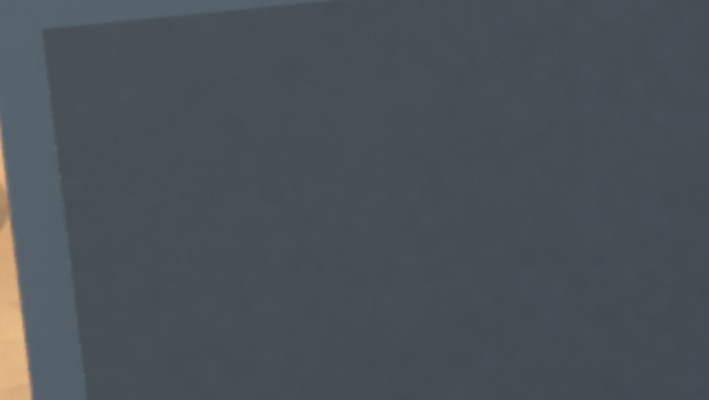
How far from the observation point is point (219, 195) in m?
0.357

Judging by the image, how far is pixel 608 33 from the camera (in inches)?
14.72

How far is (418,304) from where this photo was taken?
363 millimetres

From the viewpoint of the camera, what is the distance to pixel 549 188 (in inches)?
14.56

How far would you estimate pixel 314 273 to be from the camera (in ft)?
1.180

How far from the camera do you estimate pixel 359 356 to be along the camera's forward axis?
0.360 meters

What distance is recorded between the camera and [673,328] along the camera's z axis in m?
0.373

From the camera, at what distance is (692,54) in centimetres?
37.7
